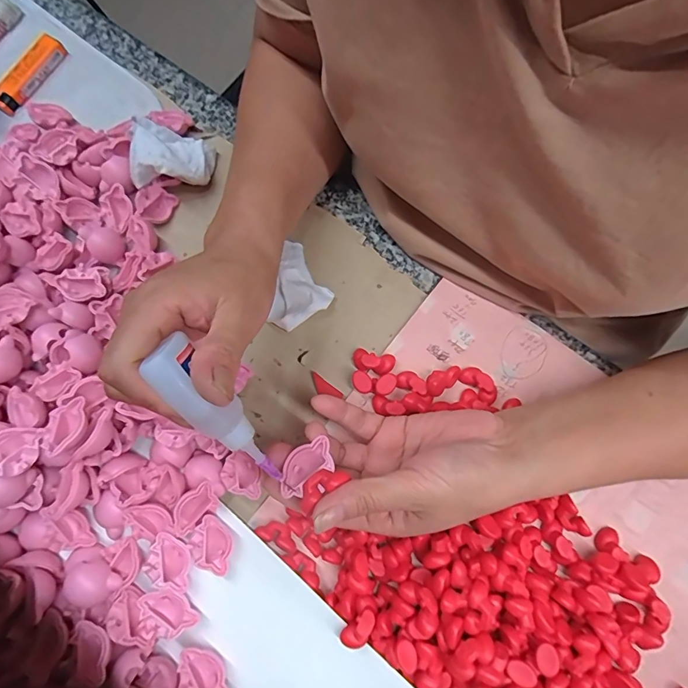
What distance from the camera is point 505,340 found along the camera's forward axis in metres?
0.33

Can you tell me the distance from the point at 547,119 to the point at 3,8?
502 millimetres

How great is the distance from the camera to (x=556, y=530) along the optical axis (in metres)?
0.29

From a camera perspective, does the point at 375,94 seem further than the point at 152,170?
No

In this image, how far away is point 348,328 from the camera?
0.34 meters

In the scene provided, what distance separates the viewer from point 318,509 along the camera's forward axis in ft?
0.73

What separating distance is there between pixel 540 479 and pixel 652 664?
0.16 m

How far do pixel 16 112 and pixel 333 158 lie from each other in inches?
11.68

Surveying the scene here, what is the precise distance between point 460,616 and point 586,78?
0.29 m

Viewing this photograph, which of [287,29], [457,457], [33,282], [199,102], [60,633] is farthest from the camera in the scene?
[199,102]

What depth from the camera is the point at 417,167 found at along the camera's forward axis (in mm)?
269

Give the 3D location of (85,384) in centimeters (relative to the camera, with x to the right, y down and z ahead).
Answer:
(-17.0, 2.7, 28.0)

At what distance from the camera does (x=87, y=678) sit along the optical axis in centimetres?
24.4

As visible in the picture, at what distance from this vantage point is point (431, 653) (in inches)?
10.17

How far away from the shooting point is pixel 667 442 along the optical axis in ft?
0.84

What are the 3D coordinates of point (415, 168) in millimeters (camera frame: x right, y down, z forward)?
(44, -108, 270)

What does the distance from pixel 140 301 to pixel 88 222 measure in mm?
211

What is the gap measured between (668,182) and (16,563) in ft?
1.36

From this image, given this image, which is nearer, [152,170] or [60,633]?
[60,633]

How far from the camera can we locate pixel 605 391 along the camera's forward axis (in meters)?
0.28

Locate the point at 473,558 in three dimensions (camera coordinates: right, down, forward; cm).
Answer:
(8.4, 13.9, 27.7)

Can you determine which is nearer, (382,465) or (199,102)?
(382,465)

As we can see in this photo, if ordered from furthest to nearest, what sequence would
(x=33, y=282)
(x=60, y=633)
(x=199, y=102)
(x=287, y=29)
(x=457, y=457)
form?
(x=199, y=102), (x=33, y=282), (x=287, y=29), (x=60, y=633), (x=457, y=457)
